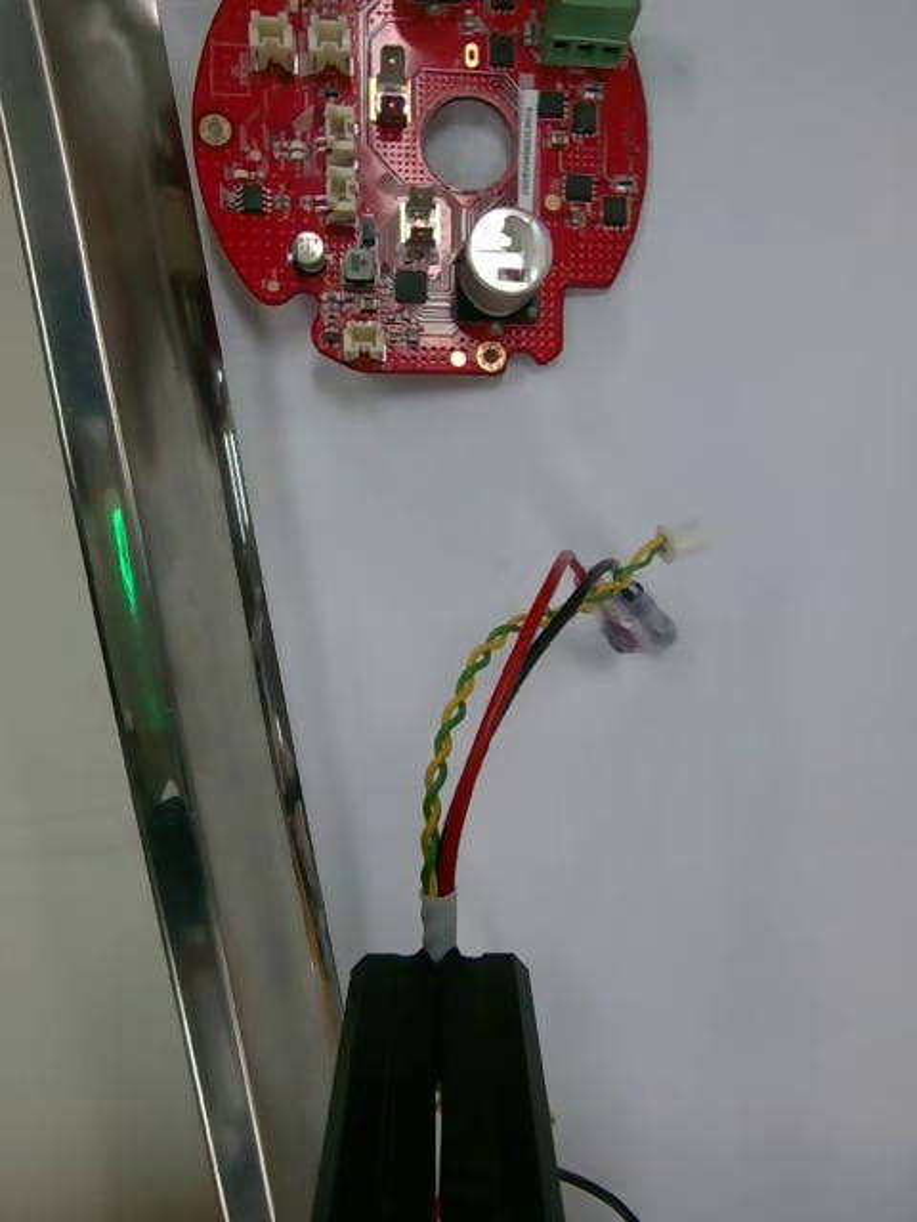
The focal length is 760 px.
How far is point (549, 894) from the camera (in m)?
0.171
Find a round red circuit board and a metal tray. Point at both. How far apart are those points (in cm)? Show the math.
Round red circuit board: at (421, 170), depth ~ 15.0 cm
Metal tray: at (155, 728), depth ~ 14.1 cm
Gap across the image ~ 12.1 cm
Depth gap = 15.0 - 14.1 = 0.9 cm
Distance = sqrt(gap across the image**2 + depth gap**2) = sqrt(12.1**2 + 0.9**2) = 12.1 cm
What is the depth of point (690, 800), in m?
0.167
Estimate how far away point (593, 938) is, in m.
0.171
